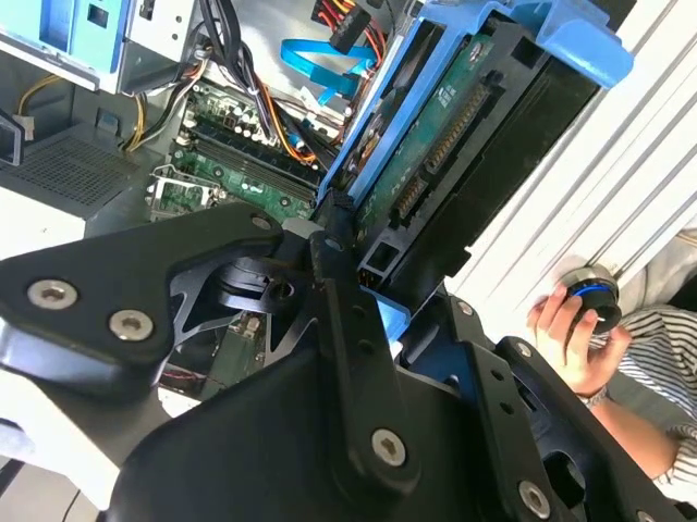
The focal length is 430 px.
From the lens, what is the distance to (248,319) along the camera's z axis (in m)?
0.52

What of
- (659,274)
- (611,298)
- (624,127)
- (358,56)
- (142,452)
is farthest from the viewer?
(659,274)

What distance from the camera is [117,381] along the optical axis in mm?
64

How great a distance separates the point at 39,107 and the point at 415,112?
398 mm

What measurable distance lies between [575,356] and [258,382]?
50.2 centimetres

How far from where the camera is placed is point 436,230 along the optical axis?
0.12 metres

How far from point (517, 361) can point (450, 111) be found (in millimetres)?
69

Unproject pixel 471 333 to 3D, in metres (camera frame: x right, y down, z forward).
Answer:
(0.034, 0.021, 0.119)

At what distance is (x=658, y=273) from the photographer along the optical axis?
0.73 meters

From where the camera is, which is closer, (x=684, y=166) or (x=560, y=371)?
(x=684, y=166)

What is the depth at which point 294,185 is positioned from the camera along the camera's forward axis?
0.45 m

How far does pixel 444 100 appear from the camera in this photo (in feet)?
0.38

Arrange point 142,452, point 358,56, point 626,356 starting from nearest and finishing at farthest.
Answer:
1. point 142,452
2. point 358,56
3. point 626,356

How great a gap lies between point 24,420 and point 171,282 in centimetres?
3.1

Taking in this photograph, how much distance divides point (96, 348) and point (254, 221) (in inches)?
2.26

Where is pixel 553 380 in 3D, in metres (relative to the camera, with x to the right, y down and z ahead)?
(0.055, 0.032, 0.114)

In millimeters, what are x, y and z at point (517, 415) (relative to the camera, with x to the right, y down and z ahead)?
(35, 32, 87)

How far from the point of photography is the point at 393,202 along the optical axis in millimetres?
122

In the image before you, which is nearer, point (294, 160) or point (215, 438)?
point (215, 438)

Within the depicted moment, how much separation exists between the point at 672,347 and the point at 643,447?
0.19m

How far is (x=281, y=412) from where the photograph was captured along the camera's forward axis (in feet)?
0.23

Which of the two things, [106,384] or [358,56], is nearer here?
[106,384]

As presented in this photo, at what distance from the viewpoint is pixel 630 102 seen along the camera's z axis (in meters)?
0.41
